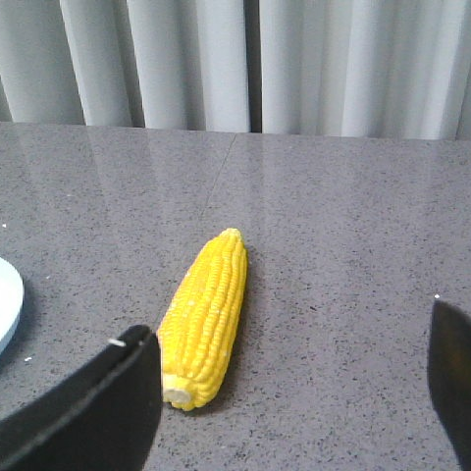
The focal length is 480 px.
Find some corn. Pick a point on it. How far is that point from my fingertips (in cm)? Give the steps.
Where the fingertips would meet: pixel (300, 356), depth ≈ 11.7 cm
Corn: pixel (196, 333), depth ≈ 31.1 cm
Forward = object depth - fingertip depth = 31.1 - 11.7 = 19.4 cm
Right of the fingertips ≈ -6.2 cm
Down from the fingertips ≈ 3.8 cm
Straight-line distance = √(forward² + right² + down²) = √(19.4² + (-6.2)² + 3.8²) = 20.7 cm
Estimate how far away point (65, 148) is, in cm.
64.8
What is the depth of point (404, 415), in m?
0.32
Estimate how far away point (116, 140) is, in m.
0.67
